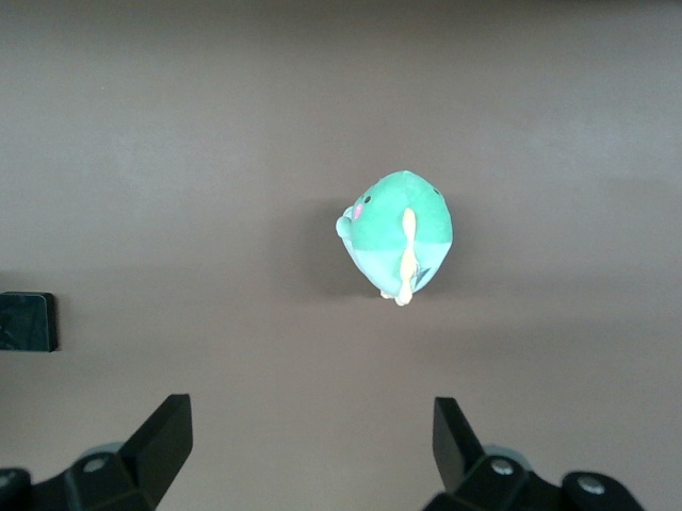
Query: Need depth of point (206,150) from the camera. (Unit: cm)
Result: 55.3
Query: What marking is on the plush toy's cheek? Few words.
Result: A pink oval spot
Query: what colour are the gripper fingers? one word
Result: Black
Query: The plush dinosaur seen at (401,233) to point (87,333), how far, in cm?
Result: 48.5
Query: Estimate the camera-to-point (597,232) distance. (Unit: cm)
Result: 56.4
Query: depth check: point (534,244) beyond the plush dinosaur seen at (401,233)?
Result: yes
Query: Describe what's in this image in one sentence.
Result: A small teal plush toy with a cream strip lies on a plain greyish surface, with a dark box-like object at the left edge and two black gripper fingers at the bottom.
